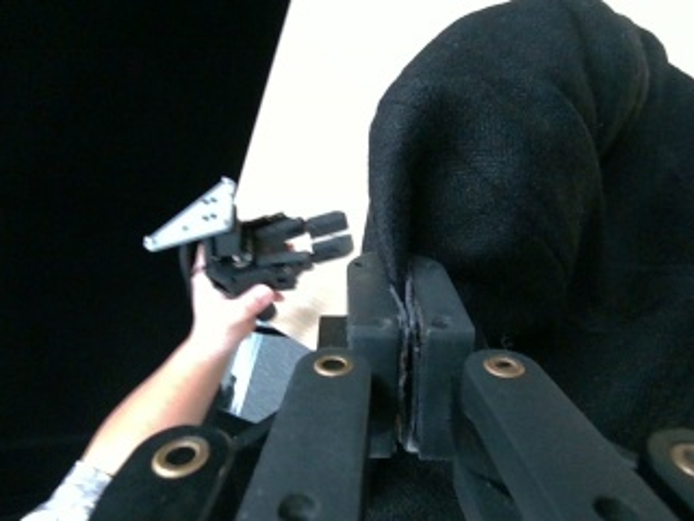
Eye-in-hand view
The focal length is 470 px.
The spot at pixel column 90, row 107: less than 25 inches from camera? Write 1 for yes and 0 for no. 0
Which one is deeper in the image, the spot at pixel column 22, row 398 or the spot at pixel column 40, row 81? the spot at pixel column 22, row 398
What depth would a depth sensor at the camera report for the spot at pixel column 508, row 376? around 3 inches
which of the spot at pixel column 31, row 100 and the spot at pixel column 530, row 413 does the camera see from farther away the spot at pixel column 31, row 100
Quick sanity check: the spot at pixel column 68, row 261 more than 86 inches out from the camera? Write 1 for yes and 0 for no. 0
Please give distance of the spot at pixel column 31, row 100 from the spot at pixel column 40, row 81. around 2 inches
